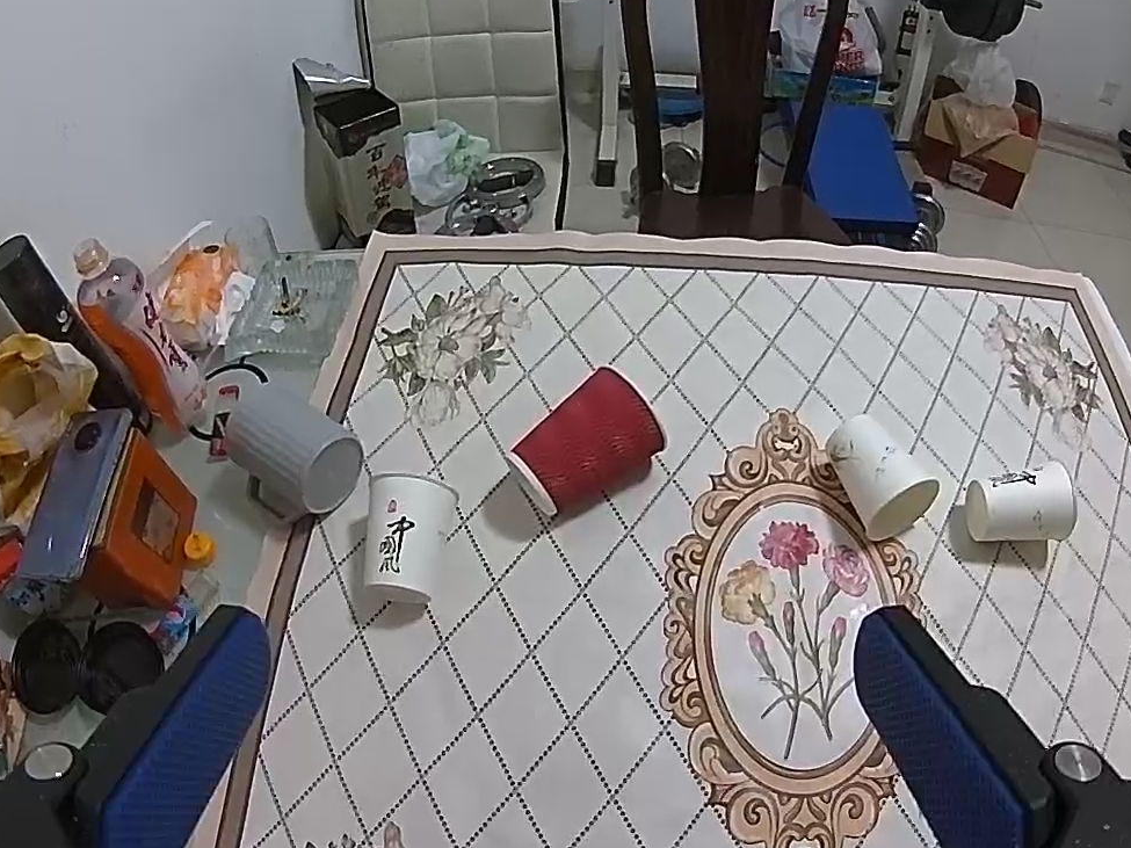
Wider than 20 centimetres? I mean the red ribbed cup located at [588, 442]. no
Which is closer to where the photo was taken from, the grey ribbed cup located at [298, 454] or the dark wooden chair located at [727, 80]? the grey ribbed cup
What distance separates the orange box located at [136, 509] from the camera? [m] 0.488 metres
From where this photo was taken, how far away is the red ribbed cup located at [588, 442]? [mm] 533 millimetres
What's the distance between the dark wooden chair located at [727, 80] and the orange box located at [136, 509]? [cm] 113.7 centimetres
